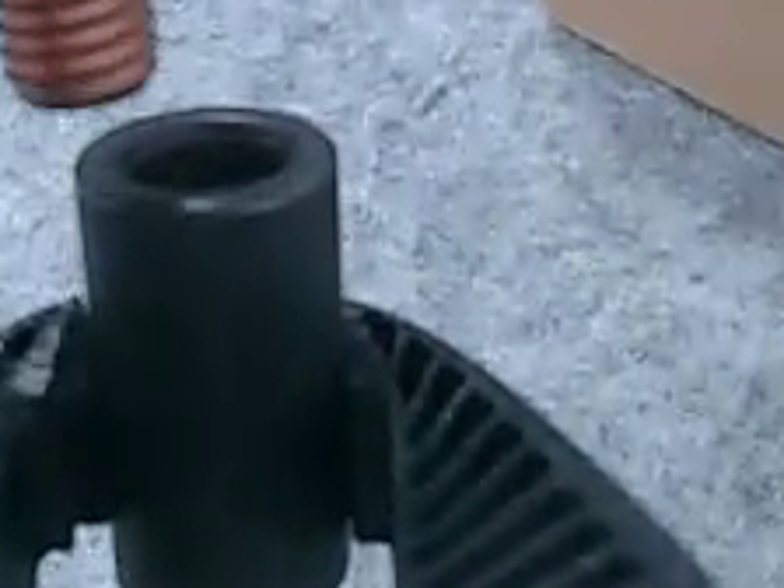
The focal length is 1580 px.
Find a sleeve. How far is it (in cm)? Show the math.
Position in the image: (208, 313)
Edges: (85, 377), (344, 365)
Size in pixels = √((344 − 85)² + (377 − 365)²) = 259 px
Physical size ≈ 2.0 cm
Distance from the camera = focal length × physical size ÷ size in pixels = 1580 × 2.0 ÷ 259 = 12.2 cm
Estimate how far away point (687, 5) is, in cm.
28.0
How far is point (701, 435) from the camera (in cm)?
25.4
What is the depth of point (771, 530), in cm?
24.3
